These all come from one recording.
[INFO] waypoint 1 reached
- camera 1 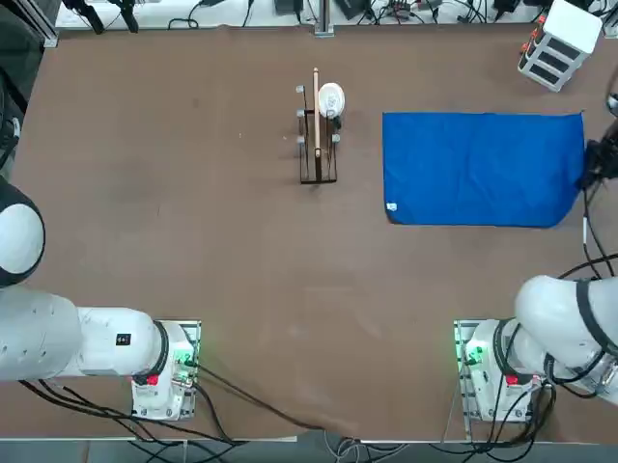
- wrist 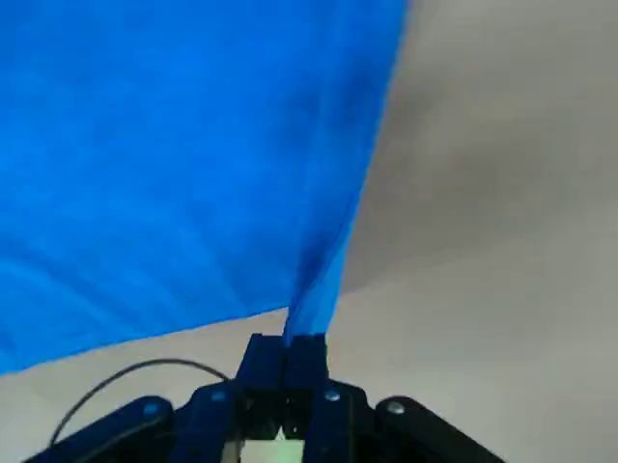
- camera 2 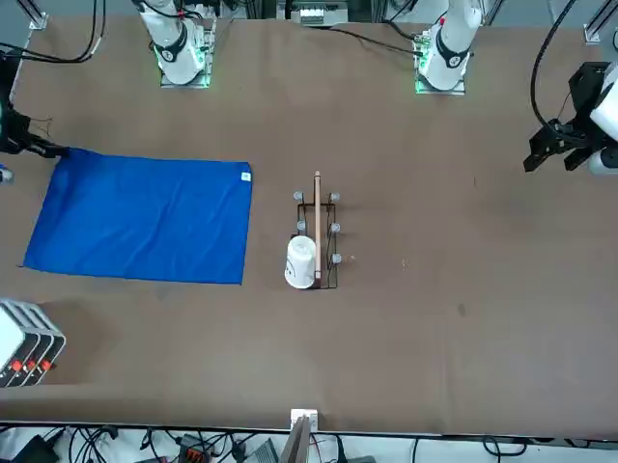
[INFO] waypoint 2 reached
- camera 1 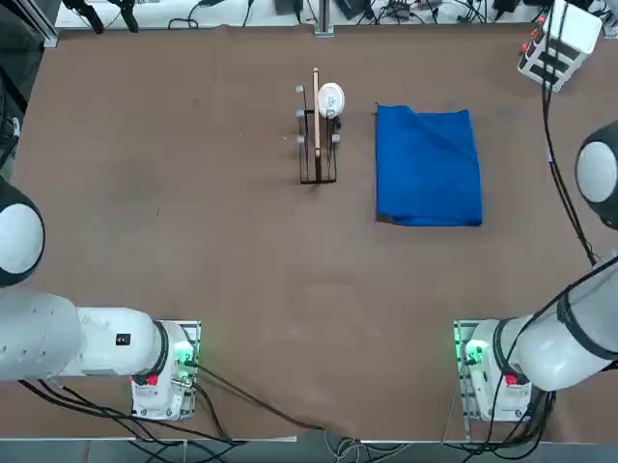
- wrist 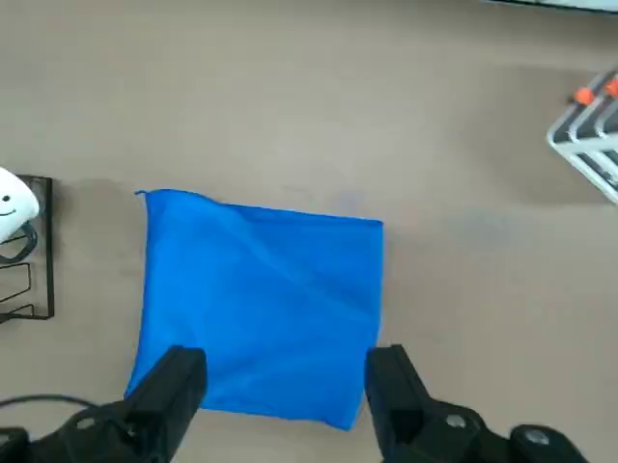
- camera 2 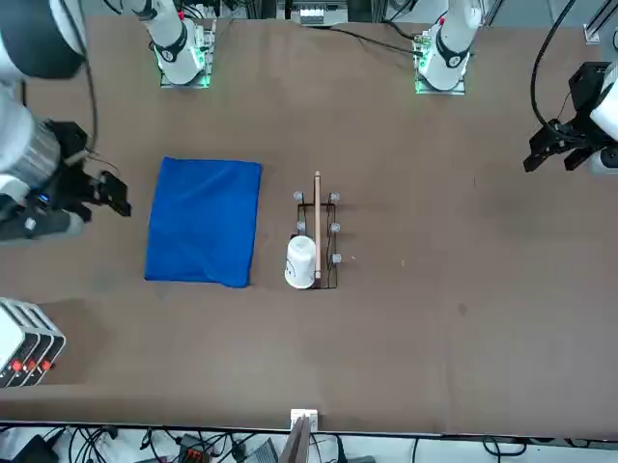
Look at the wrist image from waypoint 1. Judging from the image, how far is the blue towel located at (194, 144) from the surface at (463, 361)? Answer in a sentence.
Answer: A string stretched from the blue towel located at (194, 144) to the surface at (463, 361) would measure 0.282 meters.
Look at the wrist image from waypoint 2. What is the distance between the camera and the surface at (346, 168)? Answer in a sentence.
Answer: The range from the camera to the surface at (346, 168) is 0.572 meters.
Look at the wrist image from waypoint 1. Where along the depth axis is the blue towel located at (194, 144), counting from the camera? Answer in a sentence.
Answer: Judging by eye, the blue towel located at (194, 144) is 0.251 meters from the camera.
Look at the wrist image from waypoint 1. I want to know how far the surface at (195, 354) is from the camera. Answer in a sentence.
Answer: The surface at (195, 354) appears at a camera distance of 0.354 meters.
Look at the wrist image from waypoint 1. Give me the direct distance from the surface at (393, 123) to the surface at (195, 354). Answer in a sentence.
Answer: A string stretched from the surface at (393, 123) to the surface at (195, 354) would measure 0.272 meters.
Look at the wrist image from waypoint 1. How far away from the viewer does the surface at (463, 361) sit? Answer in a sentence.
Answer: The surface at (463, 361) is at a depth of 0.325 meters.
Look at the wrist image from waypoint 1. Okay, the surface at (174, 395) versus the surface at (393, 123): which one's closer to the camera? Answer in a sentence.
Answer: The nearer to the camera, of the surface at (174, 395) and the surface at (393, 123), is the surface at (393, 123).
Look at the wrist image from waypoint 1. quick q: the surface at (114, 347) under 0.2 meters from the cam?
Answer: nope
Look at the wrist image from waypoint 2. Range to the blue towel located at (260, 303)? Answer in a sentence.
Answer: The range from the camera to the blue towel located at (260, 303) is 0.593 meters.
